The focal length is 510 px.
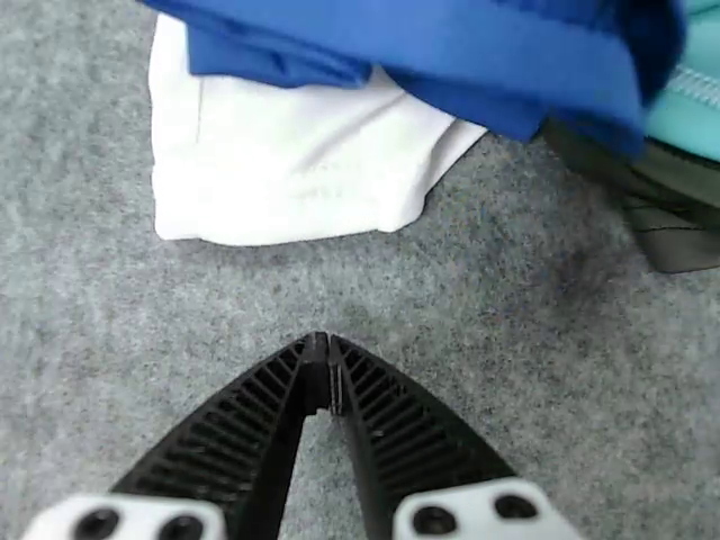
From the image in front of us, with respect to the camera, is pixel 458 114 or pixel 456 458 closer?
pixel 456 458

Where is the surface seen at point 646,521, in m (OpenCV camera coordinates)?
(0.075, 0.065, 0.129)

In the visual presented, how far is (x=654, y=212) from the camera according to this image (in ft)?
0.426

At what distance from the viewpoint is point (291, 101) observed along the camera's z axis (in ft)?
0.436

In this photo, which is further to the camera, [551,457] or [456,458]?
[551,457]

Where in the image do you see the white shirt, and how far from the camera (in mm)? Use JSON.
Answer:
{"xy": [294, 169], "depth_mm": 137}

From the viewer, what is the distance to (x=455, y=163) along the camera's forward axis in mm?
140

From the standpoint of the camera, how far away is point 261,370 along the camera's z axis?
111 millimetres

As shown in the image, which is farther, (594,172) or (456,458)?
(594,172)

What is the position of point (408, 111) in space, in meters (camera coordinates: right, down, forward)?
(0.016, -0.040, 0.135)

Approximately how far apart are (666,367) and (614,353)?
0.014 meters

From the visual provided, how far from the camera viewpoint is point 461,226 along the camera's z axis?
13.8 centimetres

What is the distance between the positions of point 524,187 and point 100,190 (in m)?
0.117

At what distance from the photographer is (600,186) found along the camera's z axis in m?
0.138

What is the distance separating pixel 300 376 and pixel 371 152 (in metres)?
0.064

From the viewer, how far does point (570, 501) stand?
130mm

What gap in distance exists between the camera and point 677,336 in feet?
0.438
